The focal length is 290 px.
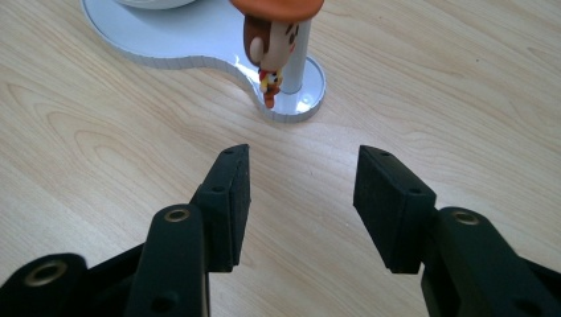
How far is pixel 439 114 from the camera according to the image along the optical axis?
0.791 feet

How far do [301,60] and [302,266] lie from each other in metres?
0.143

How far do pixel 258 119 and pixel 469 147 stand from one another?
0.173 m

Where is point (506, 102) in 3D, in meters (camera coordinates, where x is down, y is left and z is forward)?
(-0.048, -0.195, 0.247)

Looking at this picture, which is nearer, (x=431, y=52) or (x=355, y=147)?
(x=355, y=147)

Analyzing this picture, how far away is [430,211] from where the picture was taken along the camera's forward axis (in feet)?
0.244

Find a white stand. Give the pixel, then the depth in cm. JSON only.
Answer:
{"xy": [199, 45], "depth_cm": 23.7}

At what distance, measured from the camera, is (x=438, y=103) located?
244 mm

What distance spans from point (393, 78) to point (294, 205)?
14.1 centimetres

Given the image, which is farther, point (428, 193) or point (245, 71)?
point (245, 71)

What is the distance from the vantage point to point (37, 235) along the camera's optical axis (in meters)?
0.205

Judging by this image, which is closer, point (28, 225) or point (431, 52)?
point (28, 225)

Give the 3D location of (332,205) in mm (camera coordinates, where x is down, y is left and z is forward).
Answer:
(36, -40, 217)

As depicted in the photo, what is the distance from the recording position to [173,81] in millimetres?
242

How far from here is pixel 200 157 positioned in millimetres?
224

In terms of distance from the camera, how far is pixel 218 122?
0.233m

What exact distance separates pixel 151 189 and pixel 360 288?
0.553ft

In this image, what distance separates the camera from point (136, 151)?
0.735 feet
